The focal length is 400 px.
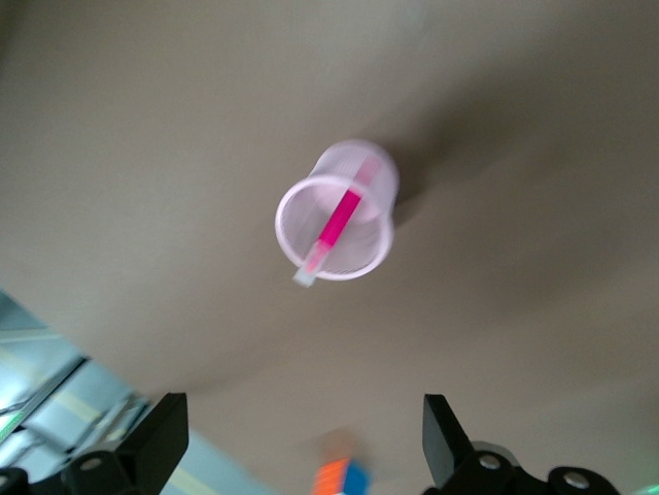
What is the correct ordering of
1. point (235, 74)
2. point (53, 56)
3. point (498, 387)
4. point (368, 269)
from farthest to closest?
point (498, 387)
point (53, 56)
point (235, 74)
point (368, 269)

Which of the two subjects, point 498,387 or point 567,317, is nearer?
point 567,317

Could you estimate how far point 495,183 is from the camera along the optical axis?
0.356 meters

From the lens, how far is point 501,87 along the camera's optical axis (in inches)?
12.33

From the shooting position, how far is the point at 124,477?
9.8 centimetres

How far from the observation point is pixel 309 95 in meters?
0.348

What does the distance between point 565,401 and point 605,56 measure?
387 mm

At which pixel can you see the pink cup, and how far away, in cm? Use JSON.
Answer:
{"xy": [356, 171], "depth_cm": 30.5}

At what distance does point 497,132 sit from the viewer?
33.2cm

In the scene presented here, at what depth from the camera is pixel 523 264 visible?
1.290 feet

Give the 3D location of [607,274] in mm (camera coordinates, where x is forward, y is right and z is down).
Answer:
(380, 264, 22)

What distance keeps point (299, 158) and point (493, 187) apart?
0.595ft

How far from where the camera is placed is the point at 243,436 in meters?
0.681

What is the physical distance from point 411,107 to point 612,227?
21.0 cm

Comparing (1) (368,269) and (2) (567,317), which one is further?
(2) (567,317)

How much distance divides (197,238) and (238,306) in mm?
104

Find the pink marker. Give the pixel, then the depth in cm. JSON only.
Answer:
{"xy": [341, 220], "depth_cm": 33.7}

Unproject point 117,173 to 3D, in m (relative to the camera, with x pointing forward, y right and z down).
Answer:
(0.436, -0.236, -0.086)

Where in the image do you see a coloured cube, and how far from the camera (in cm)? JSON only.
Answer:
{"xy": [345, 481], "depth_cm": 63.6}

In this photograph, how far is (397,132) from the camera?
350mm
